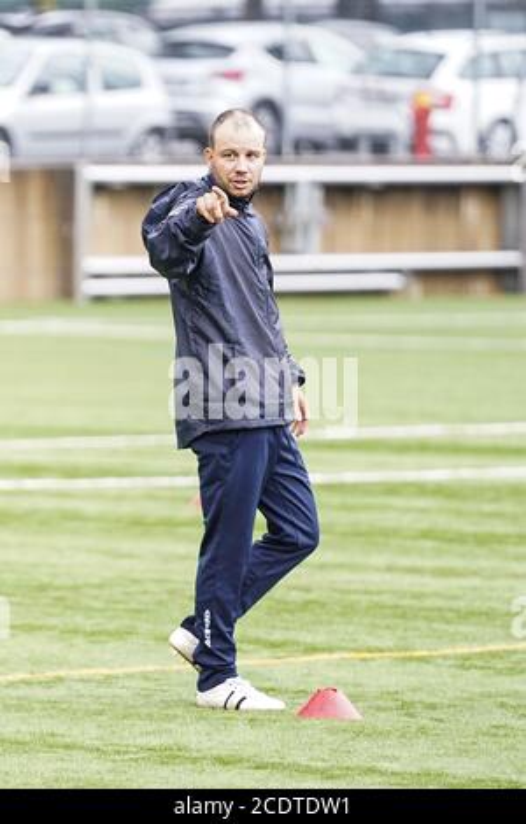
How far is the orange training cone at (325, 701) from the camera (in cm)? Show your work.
Edge pixels: (297, 713), (361, 715)
Actual size ~ 20.7 cm
Apparent size = sqrt((361 - 297)**2 + (715 - 713)**2) = 64 px
Focal length ~ 2790 px
Depth = focal length * actual size / apparent size = 2790 * 20.7 / 64 = 902.4 cm
